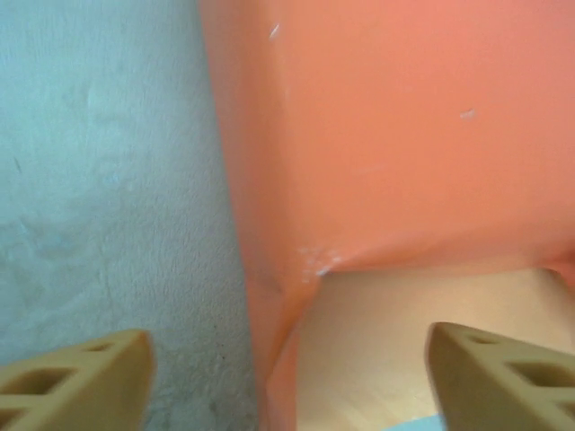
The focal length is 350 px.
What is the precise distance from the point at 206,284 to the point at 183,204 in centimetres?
3.1

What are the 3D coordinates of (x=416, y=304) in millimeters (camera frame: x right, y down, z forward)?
(56, 39, 147)

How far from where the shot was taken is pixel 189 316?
0.123m

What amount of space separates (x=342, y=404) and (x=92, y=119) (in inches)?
5.58

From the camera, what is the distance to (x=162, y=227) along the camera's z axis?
0.419 feet

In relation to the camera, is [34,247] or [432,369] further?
[34,247]

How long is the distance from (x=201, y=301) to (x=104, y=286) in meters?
0.033

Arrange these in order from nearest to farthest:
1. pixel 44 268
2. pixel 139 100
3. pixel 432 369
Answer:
pixel 432 369, pixel 44 268, pixel 139 100

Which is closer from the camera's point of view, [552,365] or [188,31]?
[552,365]

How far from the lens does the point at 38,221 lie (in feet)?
0.385

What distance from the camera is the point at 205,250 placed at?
0.130 meters

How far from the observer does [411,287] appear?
0.487 ft

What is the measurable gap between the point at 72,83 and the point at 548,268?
22.7 cm

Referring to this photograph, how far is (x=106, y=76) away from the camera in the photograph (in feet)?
0.446

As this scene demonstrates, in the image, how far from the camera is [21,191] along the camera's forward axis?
0.118m

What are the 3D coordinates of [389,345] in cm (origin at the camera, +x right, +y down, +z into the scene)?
(4.2, 5.3, 14.0)

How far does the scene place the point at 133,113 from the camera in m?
0.135
